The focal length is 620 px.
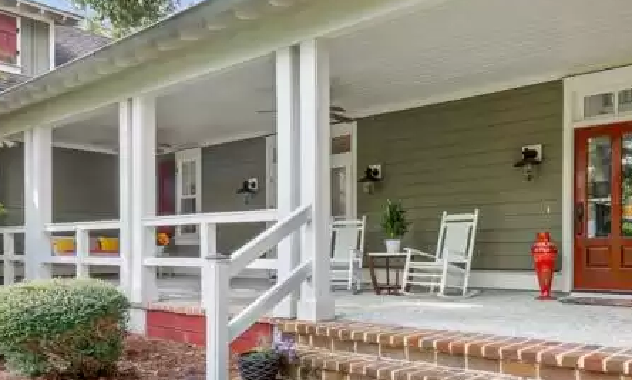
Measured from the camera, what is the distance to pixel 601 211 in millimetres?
5979

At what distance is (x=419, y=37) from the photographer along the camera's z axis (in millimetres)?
5193

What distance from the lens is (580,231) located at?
19.9 ft

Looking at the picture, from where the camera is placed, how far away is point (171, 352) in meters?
5.26

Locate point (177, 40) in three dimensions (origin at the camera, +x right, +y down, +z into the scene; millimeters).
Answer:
(-1147, -1228, 5454)

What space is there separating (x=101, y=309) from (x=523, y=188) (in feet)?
14.4

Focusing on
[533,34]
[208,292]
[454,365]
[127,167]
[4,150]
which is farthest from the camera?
[4,150]

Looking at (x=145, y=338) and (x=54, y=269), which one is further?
(x=54, y=269)

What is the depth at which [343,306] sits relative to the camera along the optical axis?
213 inches

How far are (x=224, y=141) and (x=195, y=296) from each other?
378 centimetres

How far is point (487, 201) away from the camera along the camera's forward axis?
6783mm

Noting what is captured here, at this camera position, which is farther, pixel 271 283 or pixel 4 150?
pixel 4 150

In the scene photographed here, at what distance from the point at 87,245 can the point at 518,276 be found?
15.4 feet

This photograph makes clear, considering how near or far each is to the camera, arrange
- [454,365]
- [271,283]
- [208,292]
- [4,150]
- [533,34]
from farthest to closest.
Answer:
1. [4,150]
2. [271,283]
3. [533,34]
4. [208,292]
5. [454,365]

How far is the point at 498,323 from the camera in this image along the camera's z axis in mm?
4116

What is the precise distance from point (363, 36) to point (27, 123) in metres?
4.89

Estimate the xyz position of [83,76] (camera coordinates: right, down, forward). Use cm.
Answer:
(-232, -111, 655)

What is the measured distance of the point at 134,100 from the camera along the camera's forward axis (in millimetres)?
6434

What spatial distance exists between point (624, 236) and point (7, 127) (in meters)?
7.50

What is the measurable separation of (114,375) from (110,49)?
3.04 meters

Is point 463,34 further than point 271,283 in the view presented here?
No

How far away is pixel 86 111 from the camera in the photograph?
280 inches

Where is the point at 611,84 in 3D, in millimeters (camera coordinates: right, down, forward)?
(2846, -1004, 5914)
